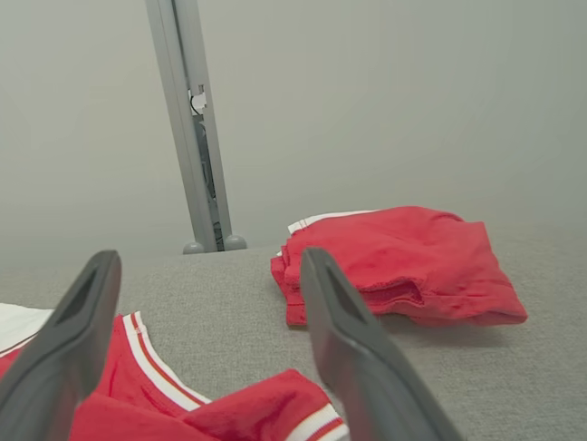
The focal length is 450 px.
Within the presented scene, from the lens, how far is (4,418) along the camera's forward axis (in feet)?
0.188

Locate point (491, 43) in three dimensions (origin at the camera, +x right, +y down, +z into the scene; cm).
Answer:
(28.2, -25.7, 71.0)

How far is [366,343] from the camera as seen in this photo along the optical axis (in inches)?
3.13

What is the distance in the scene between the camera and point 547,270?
414 millimetres

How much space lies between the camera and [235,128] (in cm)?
72.7

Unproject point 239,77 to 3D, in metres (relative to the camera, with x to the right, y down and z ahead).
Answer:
(-0.085, -0.222, 0.694)

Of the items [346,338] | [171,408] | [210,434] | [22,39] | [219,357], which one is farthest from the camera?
[22,39]

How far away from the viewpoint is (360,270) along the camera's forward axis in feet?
1.067

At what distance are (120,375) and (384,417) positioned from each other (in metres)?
0.267

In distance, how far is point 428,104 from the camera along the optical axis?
0.740 m

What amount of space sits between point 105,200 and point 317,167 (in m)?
0.369

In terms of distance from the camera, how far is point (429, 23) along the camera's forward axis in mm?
691

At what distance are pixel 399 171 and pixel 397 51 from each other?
0.616 ft

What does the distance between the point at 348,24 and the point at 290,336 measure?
0.515m

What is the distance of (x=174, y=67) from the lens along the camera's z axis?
0.673 meters

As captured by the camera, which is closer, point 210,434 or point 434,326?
point 210,434

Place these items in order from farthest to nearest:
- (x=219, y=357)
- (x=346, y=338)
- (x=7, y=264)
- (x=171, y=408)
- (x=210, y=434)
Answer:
(x=7, y=264)
(x=219, y=357)
(x=171, y=408)
(x=210, y=434)
(x=346, y=338)

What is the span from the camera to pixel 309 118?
0.730 metres

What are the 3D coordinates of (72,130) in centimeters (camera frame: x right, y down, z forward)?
(-36.3, -15.0, 68.6)

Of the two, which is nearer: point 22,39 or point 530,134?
point 22,39

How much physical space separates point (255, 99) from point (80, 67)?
0.279 m

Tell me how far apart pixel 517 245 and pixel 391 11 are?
0.394m

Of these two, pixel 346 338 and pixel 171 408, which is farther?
pixel 171 408
